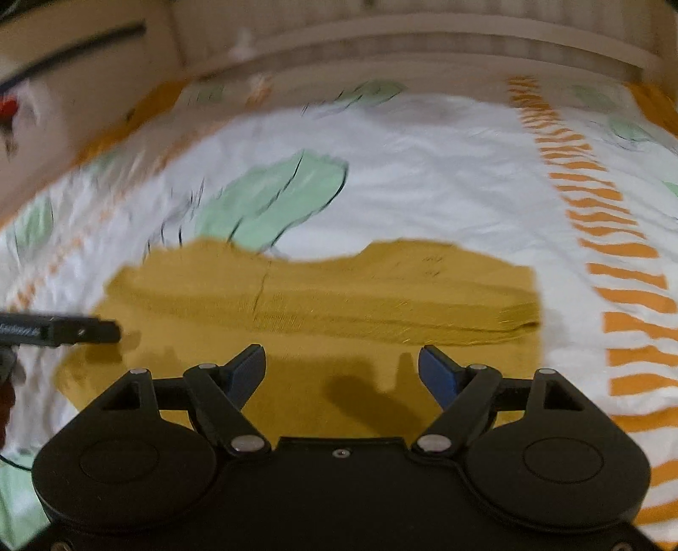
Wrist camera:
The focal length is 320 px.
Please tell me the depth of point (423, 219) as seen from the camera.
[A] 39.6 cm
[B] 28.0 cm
B
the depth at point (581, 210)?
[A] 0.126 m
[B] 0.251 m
B
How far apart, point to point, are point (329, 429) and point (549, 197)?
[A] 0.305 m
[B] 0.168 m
A
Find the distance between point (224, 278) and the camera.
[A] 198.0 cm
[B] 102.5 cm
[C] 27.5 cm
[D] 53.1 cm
C
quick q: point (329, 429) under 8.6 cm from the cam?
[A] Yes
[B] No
B
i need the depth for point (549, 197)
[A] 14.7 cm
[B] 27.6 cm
B
